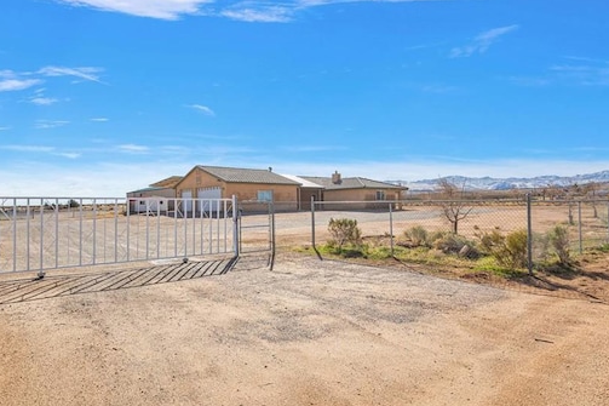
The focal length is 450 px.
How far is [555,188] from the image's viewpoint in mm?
54301

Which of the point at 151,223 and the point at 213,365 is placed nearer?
the point at 213,365

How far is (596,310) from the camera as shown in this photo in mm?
7165

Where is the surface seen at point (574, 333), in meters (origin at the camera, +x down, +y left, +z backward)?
(1.68, -3.44, -5.98)

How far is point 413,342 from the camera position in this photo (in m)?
5.59

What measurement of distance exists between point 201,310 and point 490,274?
20.6ft

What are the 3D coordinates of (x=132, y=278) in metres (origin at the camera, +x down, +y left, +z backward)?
(1.69, 3.86, -9.81)

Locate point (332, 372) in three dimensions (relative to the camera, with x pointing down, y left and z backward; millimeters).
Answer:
(1726, -276, -4594)

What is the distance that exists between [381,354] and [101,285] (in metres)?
6.34

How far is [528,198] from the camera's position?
9.30m

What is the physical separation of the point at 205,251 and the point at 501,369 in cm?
1080

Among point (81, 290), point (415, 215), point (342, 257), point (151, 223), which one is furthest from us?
point (415, 215)

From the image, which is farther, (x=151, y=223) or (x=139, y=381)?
(x=151, y=223)

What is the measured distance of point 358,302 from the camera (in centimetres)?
761

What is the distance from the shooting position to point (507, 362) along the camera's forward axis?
492 centimetres

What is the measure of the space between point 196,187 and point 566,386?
4070 centimetres

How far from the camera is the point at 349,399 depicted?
13.1ft

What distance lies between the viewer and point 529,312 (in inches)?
278

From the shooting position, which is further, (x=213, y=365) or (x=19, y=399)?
(x=213, y=365)

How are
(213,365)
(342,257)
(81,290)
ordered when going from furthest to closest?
(342,257) > (81,290) > (213,365)

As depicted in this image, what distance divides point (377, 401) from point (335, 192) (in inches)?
1889

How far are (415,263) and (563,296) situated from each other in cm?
378

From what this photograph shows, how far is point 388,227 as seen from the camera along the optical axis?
23542mm
